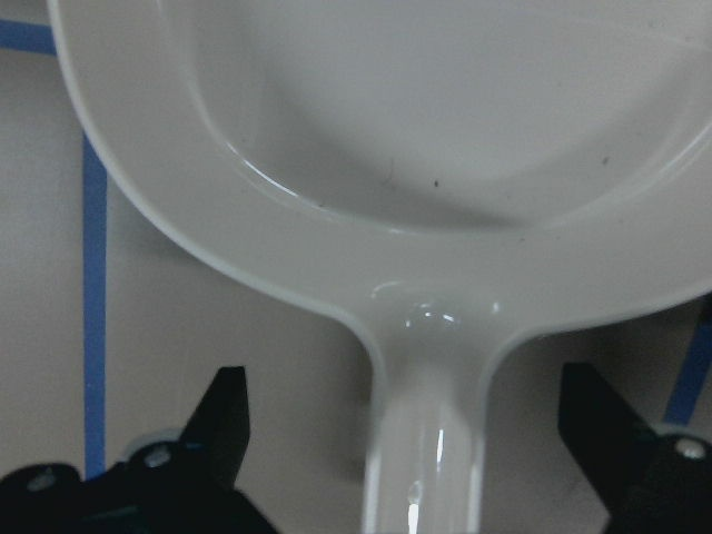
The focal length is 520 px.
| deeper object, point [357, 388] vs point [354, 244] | Point [357, 388]. |
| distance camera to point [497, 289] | 6 inches. |
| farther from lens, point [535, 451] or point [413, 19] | Point [535, 451]. |
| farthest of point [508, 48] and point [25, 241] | Point [25, 241]. |
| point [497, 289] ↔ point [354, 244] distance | 2 inches. |
